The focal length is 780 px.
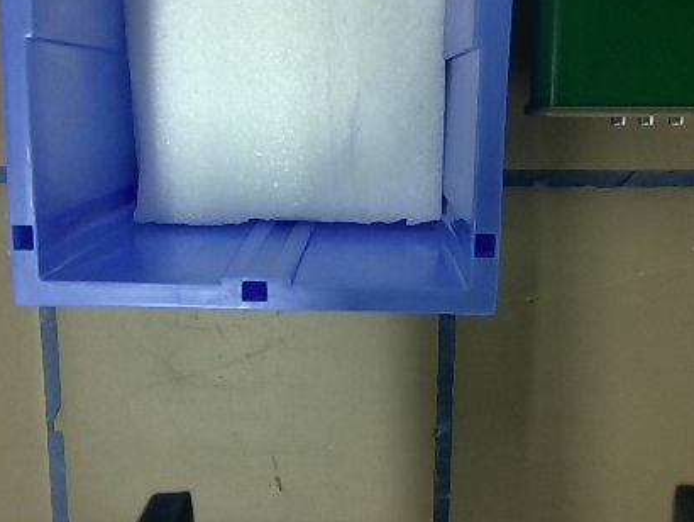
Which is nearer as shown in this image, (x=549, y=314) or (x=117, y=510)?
(x=549, y=314)

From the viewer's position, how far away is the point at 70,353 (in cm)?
48.1

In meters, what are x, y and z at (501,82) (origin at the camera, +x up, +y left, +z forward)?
(0.070, -0.061, 0.305)

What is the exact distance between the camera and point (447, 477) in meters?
0.495

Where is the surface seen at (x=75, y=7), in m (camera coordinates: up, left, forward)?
(0.113, 0.121, 0.349)

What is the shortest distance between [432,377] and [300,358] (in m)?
0.081

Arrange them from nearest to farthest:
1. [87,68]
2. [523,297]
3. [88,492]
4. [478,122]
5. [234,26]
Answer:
[478,122] < [87,68] < [234,26] < [523,297] < [88,492]

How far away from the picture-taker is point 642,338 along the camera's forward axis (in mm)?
473

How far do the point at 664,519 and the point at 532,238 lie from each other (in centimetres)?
20.3

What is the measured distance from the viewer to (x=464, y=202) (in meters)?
0.342

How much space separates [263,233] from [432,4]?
0.485 feet

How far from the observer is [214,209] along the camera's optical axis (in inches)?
16.75

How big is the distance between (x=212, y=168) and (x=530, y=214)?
18.5 centimetres

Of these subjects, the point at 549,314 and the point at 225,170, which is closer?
the point at 225,170

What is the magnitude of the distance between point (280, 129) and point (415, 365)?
16.6 centimetres

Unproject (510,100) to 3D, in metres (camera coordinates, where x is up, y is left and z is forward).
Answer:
(0.091, -0.093, 0.441)

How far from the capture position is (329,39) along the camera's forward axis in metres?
0.405

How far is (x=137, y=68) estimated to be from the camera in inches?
16.16

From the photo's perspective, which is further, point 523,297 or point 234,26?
point 523,297

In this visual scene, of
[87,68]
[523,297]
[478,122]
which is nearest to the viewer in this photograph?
[478,122]

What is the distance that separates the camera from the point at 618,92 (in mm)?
369

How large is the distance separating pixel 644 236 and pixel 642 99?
0.115 metres

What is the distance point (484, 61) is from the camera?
0.306 meters
